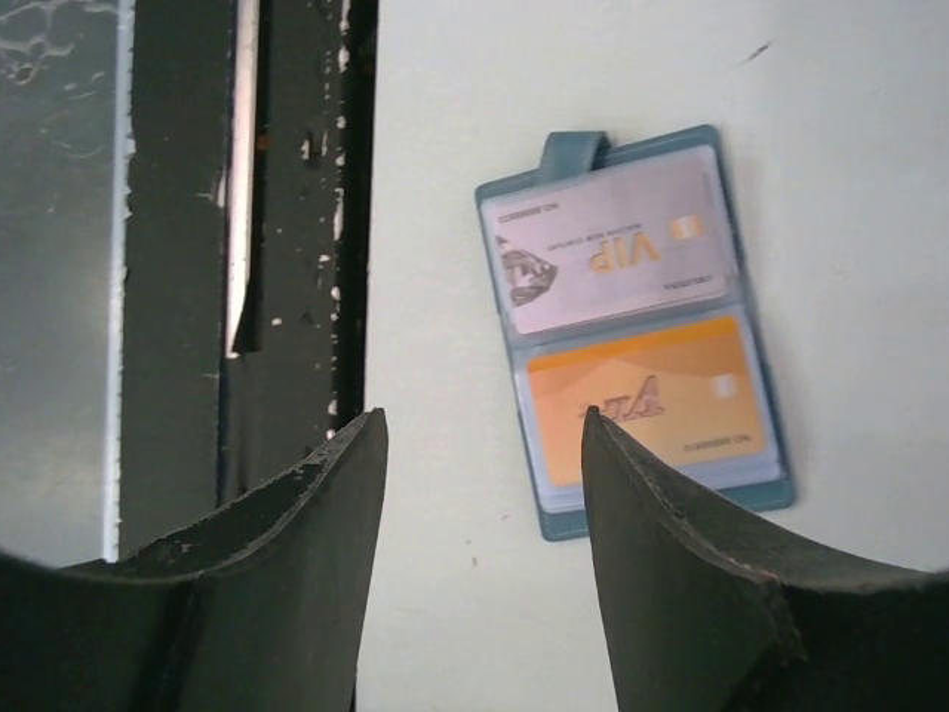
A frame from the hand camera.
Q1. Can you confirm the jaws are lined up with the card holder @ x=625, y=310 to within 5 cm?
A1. no

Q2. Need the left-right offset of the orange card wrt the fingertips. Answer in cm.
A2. right 7.2

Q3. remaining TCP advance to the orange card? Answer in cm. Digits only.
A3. 7.2

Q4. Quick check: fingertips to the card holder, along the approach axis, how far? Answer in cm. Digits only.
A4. 9.7

